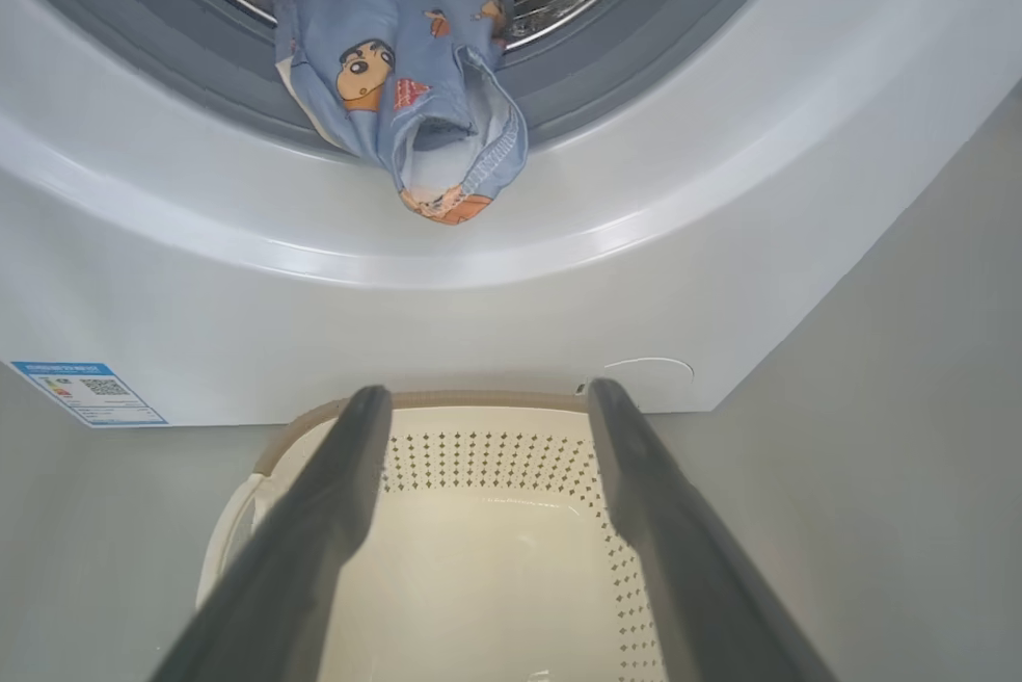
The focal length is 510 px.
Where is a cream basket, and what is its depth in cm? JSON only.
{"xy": [484, 566], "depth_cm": 44.2}
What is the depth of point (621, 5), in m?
0.233
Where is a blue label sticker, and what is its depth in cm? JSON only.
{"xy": [89, 395], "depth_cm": 39.2}
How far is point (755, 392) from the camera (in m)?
0.568
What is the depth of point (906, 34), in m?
0.215
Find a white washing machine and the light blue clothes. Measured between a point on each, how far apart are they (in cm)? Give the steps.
White washing machine: pixel (484, 328), depth ≈ 36.2 cm
Light blue clothes: pixel (407, 77), depth ≈ 20.4 cm
Offset across the image ≈ 10.0 cm
Depth offset = 36.2 − 20.4 = 15.8 cm
Distance = √(offset across the image² + depth offset²) = √(10.0² + 15.8²) = 18.7 cm
